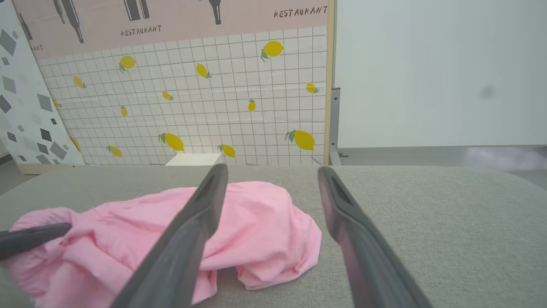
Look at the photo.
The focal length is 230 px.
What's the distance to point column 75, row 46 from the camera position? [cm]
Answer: 86.2 centimeters
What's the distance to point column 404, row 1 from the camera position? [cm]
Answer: 81.3 centimeters
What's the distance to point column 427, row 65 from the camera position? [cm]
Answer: 89.7 centimeters
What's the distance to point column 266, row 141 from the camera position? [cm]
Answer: 95.9 centimeters
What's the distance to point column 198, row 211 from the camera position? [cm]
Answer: 8.1 centimeters
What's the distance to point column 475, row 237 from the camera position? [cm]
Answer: 26.7 centimeters
